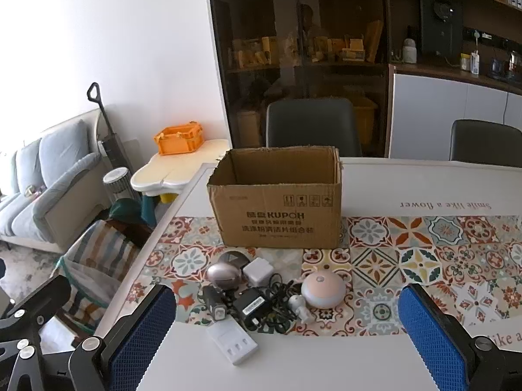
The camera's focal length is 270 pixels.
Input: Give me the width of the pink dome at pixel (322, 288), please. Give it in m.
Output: around 0.069 meters
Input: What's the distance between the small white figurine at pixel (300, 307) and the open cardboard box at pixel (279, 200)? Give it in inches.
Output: around 6.9 inches
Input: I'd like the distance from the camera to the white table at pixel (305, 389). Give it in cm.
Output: around 29.8 centimeters
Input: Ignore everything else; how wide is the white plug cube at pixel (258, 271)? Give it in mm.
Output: around 48 millimeters
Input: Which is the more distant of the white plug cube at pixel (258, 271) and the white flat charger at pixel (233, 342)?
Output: the white plug cube
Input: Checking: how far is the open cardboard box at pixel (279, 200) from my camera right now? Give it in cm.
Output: around 44.1 centimeters
